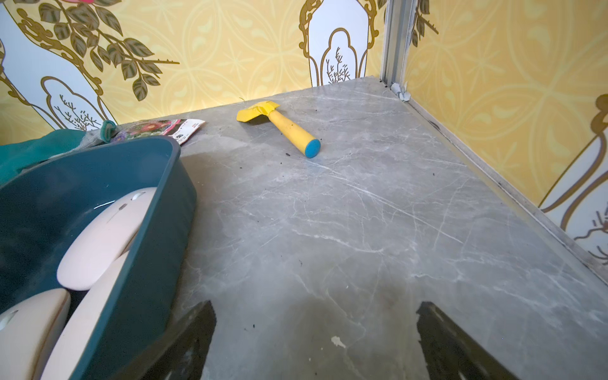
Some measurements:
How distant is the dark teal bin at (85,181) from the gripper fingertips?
29.7 cm
